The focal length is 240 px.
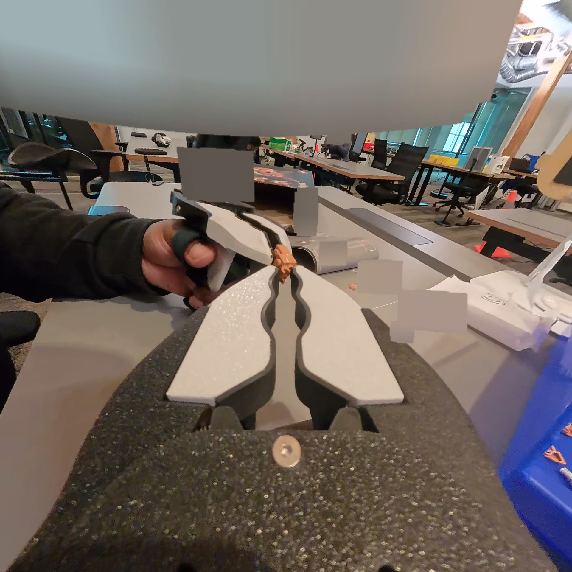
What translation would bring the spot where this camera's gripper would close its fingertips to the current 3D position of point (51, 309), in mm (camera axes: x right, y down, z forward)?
(-250, 34, 112)

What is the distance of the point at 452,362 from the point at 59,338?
1.306ft

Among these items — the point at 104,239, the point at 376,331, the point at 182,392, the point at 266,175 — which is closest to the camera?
the point at 182,392

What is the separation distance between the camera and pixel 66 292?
0.901ft

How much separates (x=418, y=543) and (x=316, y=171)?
10.515 feet

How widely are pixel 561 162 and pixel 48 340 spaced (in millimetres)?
740

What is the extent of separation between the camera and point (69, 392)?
0.19 metres

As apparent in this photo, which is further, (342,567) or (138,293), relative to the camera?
(138,293)

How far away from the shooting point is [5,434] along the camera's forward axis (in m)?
0.16

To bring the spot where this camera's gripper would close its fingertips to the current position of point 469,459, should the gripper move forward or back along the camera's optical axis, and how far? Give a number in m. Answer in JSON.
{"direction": "back", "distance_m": 0.092}

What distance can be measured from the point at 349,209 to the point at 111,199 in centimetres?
61.9

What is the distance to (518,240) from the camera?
1.39 metres

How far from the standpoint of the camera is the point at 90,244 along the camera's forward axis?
0.837ft

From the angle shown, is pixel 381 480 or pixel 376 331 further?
pixel 376 331

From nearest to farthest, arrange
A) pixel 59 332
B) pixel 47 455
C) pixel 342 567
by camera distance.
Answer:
pixel 342 567 → pixel 47 455 → pixel 59 332

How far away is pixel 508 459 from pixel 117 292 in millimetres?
387

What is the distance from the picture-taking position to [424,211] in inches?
169.30

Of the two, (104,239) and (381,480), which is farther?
(104,239)

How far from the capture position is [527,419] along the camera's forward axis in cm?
18.9

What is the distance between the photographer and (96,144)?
186.7 centimetres

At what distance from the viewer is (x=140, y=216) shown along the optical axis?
490mm

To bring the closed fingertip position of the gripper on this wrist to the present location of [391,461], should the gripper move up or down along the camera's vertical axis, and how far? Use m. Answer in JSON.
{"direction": "down", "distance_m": 0.045}

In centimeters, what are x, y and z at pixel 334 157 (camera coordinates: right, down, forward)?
(65.7, -175.1, 327.6)

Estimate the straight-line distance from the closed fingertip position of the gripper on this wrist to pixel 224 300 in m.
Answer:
0.05

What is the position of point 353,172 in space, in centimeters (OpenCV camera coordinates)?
(66.2, -111.2, 235.4)

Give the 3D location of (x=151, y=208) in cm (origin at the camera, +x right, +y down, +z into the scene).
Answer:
(-30.1, -17.4, 53.5)

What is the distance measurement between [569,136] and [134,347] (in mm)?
694
